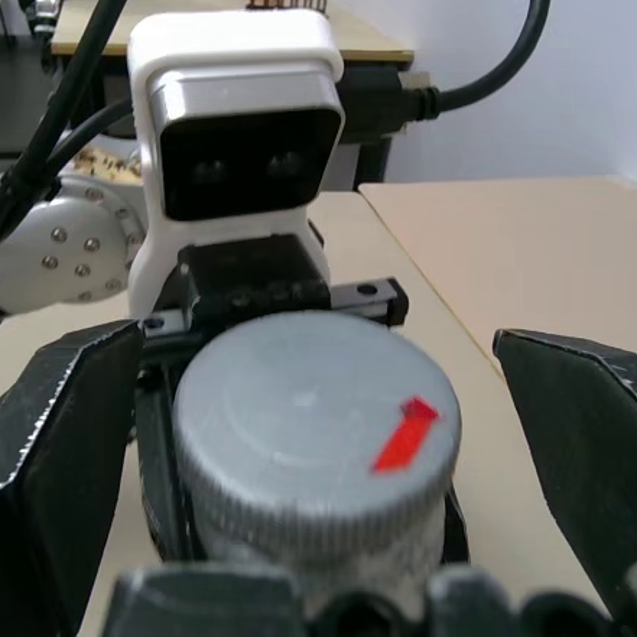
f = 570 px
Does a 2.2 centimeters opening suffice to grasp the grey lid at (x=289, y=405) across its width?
No

